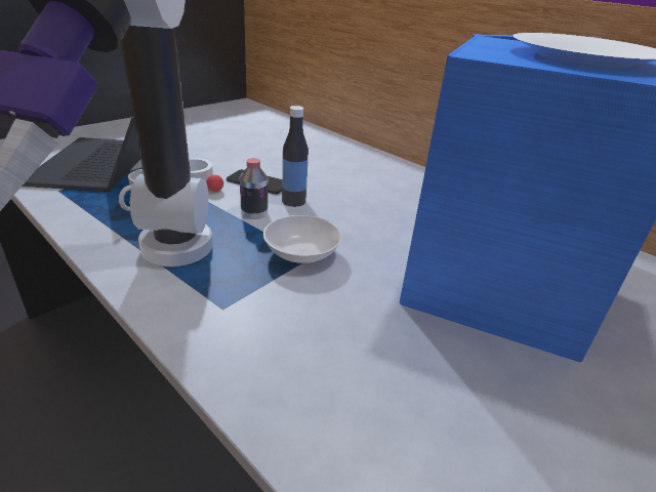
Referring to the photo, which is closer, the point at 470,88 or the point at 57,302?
the point at 470,88

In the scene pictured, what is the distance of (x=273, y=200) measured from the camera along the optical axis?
1128 millimetres

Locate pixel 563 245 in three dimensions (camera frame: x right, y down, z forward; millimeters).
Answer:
(335, -1, 650)

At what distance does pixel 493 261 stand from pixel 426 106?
73.5 cm

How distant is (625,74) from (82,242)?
956 mm

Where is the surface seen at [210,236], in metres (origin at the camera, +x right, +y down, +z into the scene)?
(-0.234, -0.019, 0.908)

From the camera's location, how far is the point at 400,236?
102.2 cm

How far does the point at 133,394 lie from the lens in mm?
1391

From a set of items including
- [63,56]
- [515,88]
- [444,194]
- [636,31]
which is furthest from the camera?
[636,31]

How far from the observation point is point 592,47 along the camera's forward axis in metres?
0.69

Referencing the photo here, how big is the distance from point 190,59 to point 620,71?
4.740 ft

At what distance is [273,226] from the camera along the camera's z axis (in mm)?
948

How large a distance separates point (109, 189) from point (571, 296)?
3.305 ft

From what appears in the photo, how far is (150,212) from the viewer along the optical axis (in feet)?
2.69

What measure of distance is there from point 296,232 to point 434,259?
0.34m

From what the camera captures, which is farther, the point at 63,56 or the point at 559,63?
the point at 559,63

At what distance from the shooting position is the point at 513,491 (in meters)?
0.54

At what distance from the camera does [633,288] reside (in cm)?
91.1

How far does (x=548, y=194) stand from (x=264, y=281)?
49.5cm

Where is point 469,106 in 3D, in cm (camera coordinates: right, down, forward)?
(19.1, -18.8, 61.2)

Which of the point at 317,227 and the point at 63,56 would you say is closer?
the point at 63,56

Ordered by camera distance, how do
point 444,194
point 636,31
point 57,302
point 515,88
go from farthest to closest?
point 57,302, point 636,31, point 444,194, point 515,88

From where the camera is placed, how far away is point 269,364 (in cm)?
67.9
